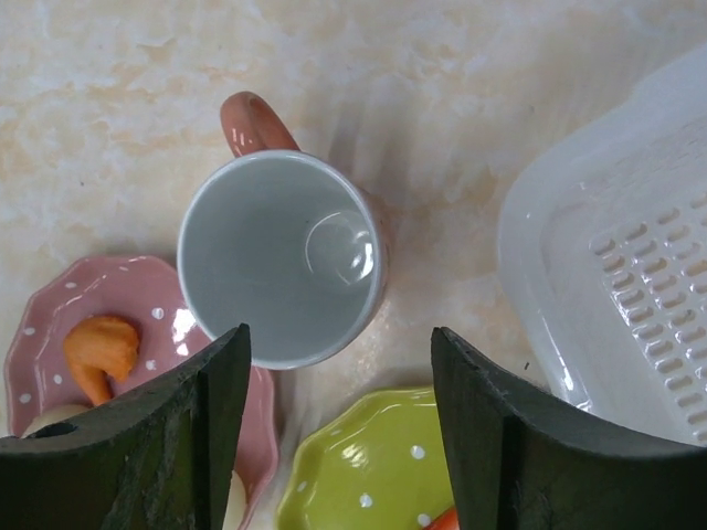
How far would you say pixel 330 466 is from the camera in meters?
0.28

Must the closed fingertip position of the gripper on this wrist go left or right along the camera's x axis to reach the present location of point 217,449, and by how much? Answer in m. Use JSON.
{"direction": "left", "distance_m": 0.027}

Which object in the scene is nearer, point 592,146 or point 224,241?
point 592,146

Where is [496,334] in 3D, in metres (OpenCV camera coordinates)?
(0.077, 0.037, 0.258)

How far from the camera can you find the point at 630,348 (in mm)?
239

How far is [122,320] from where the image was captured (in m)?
0.30

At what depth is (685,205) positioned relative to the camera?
228mm

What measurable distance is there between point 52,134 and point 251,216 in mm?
200

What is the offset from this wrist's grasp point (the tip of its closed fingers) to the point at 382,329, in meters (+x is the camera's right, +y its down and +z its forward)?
(0.021, 0.015, 0.124)

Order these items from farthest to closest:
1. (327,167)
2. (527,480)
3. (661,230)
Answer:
(661,230) > (327,167) > (527,480)

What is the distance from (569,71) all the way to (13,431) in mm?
410

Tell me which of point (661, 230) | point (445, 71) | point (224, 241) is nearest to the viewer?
point (224, 241)

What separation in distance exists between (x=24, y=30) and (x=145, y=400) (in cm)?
34.8

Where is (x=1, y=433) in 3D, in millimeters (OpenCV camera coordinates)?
(-261, 125, 349)

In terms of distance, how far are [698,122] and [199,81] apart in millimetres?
257

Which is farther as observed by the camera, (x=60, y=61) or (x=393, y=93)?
(x=60, y=61)

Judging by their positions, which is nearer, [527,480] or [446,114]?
[527,480]

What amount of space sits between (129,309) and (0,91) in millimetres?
182

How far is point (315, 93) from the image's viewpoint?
27.4 cm

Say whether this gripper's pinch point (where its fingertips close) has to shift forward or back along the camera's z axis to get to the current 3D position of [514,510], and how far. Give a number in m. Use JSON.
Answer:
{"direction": "back", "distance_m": 0.075}

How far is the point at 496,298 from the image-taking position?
0.26 m

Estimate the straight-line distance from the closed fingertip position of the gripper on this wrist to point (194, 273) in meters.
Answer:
0.07

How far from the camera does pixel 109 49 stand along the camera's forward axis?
30.4 centimetres

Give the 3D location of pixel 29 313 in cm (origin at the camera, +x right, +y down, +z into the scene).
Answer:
(-20.9, 3.1, 30.4)

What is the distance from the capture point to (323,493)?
0.28 metres

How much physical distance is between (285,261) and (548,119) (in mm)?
155

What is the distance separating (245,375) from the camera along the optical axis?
0.451 ft
